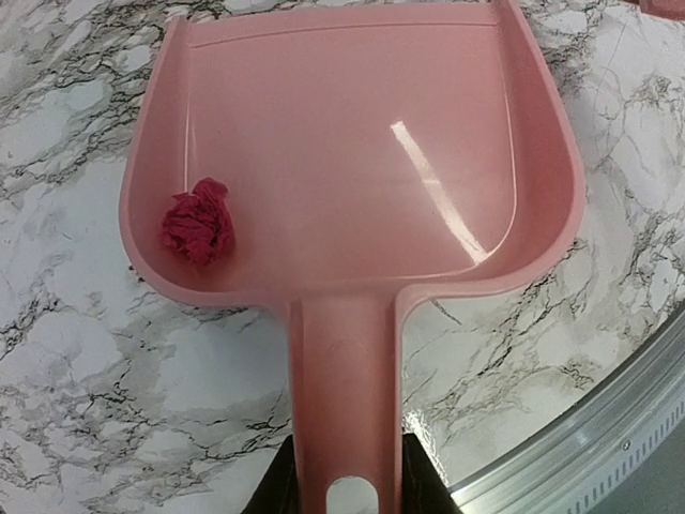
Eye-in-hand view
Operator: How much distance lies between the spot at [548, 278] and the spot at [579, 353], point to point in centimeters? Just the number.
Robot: 6.8
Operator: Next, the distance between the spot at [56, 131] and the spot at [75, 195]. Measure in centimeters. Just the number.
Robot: 5.6
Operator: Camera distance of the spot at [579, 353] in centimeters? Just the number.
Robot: 23.2
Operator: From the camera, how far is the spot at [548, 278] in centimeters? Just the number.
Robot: 22.9
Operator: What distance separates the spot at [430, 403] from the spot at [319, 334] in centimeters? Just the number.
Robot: 16.1
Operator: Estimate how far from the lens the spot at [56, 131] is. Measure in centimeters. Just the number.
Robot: 18.4
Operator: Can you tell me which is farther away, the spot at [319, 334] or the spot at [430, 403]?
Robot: spot at [430, 403]
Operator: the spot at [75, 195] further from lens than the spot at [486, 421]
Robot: No
